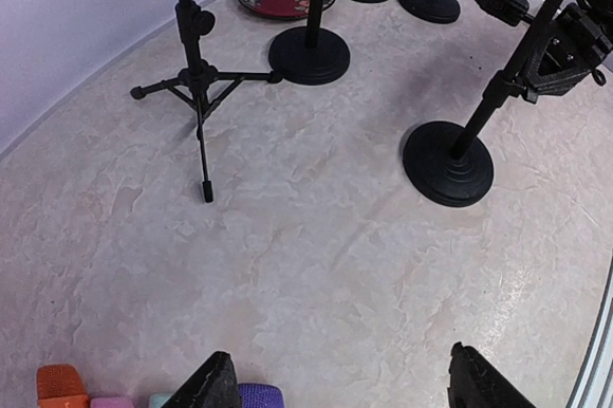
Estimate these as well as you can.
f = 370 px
Horizontal and vertical move so the jaws point at the tripod at [196, 21]? Answer in a sentence.

That's 12.1 cm left and 8.7 cm up.

What advance is still needed to bring the fingertips level with the tripod at [196, 21]? Tell me briefly.

Roughly 24.9 cm ahead of the tips.

Please say whether the stand at [447, 161] lies to the right of the robot's hand. Return a boolean.

True

Give the along-axis distance from the fingertip plane to the stand at [447, 161]. Tell me briefly.

Still 31.5 cm.

